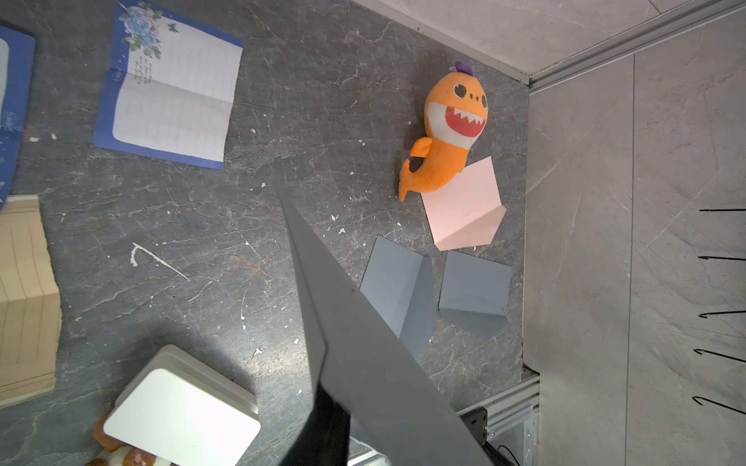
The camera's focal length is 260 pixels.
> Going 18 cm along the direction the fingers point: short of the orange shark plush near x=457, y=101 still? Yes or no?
Yes.
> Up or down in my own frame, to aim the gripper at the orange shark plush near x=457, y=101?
Up.
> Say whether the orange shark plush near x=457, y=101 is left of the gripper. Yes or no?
No.
